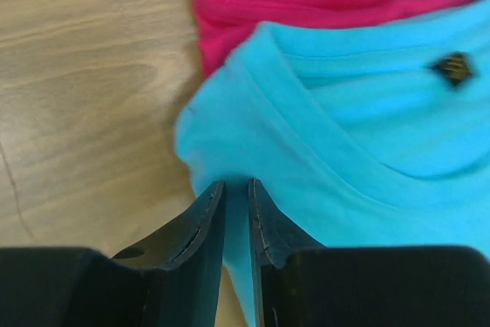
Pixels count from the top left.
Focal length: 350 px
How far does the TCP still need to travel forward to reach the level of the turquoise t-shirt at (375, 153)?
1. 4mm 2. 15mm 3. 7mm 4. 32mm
4
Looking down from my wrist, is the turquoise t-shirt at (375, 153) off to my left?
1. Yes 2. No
2
